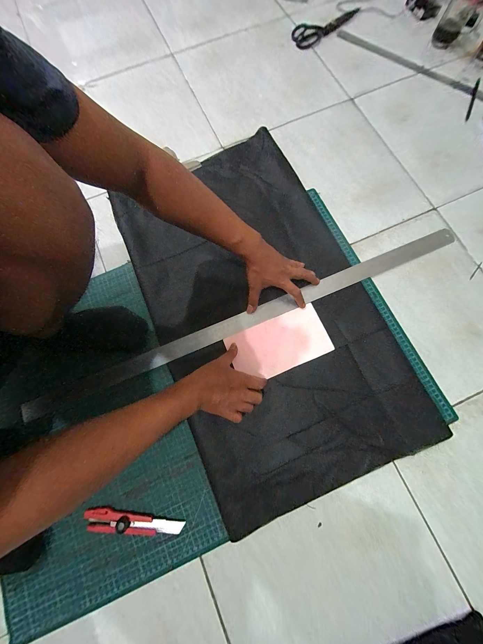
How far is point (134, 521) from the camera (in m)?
0.369
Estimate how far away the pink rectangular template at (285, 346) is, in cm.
44.4
